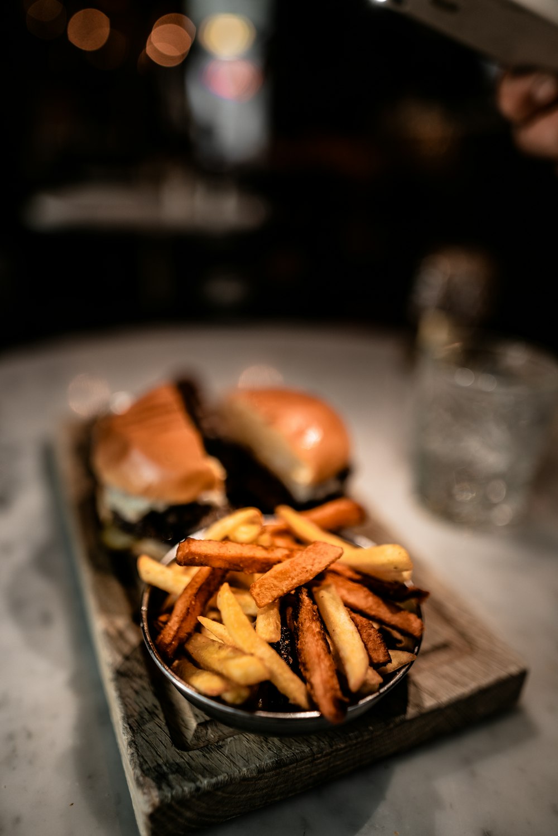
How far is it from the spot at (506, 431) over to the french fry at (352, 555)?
190 mm
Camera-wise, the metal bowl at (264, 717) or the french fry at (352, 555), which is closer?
the metal bowl
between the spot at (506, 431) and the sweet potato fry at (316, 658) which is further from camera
the spot at (506, 431)
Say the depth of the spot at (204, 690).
276 mm
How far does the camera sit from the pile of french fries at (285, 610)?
314 mm
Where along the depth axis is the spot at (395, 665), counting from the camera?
293 mm
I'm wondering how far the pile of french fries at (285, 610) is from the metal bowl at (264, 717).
55 mm
